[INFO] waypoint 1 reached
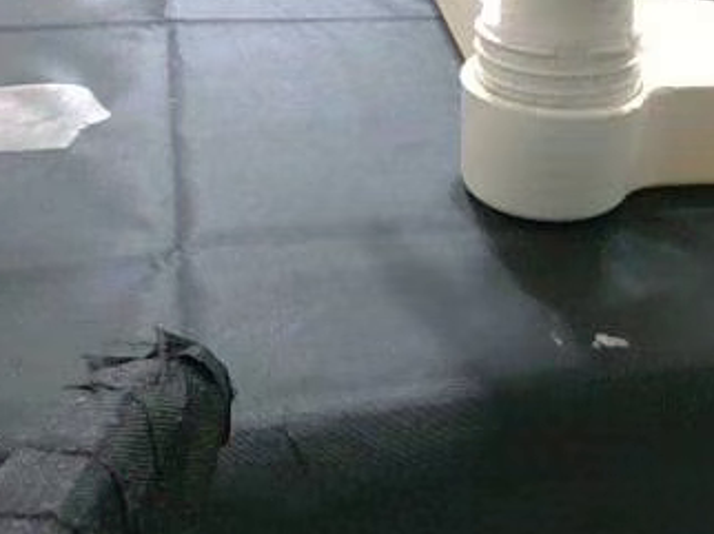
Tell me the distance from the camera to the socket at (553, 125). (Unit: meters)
~0.242 m

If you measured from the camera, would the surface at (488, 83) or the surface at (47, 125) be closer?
The surface at (488, 83)

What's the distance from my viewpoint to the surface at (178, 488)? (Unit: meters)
~0.087 m

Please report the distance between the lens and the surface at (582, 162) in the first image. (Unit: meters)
~0.247 m

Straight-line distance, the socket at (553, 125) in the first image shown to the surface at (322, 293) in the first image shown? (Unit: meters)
~0.078 m

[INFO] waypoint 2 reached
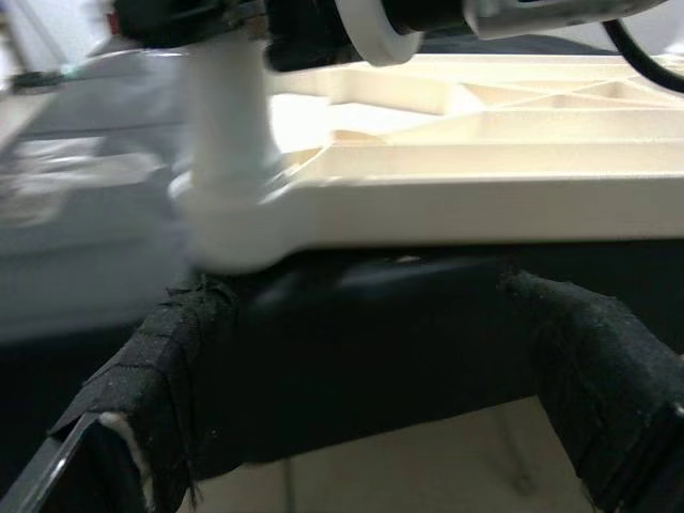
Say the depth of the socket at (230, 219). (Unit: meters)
~0.178 m

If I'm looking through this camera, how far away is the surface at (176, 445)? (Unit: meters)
~0.072 m

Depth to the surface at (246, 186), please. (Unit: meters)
~0.176 m

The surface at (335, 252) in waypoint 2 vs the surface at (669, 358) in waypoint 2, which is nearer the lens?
The surface at (669, 358) in waypoint 2

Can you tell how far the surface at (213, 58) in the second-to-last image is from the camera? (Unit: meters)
~0.369 m

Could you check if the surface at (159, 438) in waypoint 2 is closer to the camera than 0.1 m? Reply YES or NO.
YES

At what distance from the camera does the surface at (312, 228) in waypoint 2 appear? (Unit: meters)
~0.196 m

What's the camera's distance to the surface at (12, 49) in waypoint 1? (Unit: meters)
~0.373 m

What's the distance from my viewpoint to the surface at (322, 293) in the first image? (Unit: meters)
~0.231 m

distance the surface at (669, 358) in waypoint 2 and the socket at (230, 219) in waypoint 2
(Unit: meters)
~0.152 m

